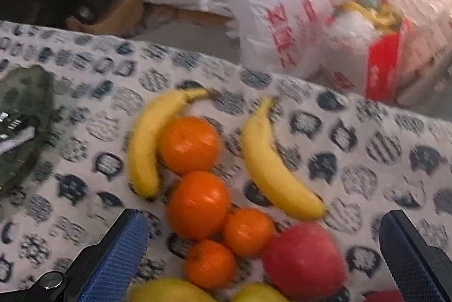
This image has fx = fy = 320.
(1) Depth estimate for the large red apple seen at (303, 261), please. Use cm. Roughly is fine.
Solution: I'd estimate 25 cm.
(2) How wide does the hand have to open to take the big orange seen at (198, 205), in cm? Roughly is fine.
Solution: About 6 cm, judging by the image.
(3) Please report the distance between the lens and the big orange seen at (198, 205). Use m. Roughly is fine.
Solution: Roughly 0.28 m from the viewpoint.
